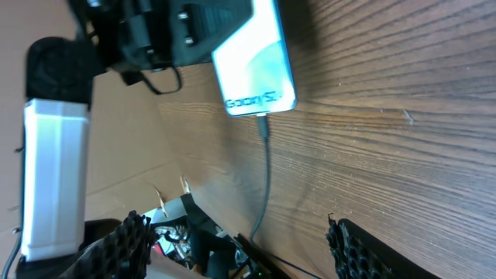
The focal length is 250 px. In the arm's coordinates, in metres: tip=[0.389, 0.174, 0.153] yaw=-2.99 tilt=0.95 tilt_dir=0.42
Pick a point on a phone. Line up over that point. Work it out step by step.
Phone: at (250, 59)
Spot straight below the gripper: (437, 105)
Gap right in the picture ~ -0.128 m
Gap up in the picture ~ 0.007 m
Picture right, in the arm's axes = (cos(yaw), sin(yaw)) = (cos(-2.99), sin(-2.99)) = (-0.989, -0.151)
Picture up, in the arm's axes = (-sin(yaw), cos(yaw)) = (0.151, -0.989)
Move = gap right * picture right + gap up * picture up = -0.128 * (-0.989, -0.151) + 0.007 * (0.151, -0.989) = (0.128, 0.012) m
New position = tip + move = (0.389, 0.174) + (0.128, 0.012) = (0.517, 0.186) m
Length of the move = sqrt(0.128**2 + 0.012**2) = 0.129 m
Lined up before the move (within 0.02 m)? 0.129 >= 0.02, so no
